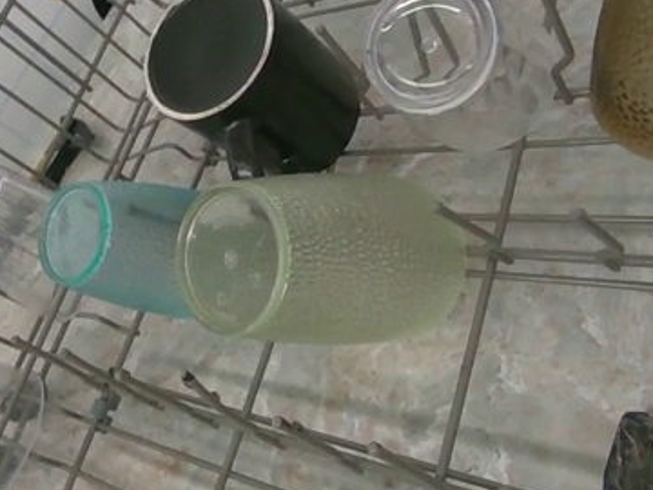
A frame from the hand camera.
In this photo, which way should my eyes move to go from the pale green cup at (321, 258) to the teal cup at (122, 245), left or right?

left

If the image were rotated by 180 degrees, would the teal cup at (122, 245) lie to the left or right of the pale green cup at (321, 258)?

right

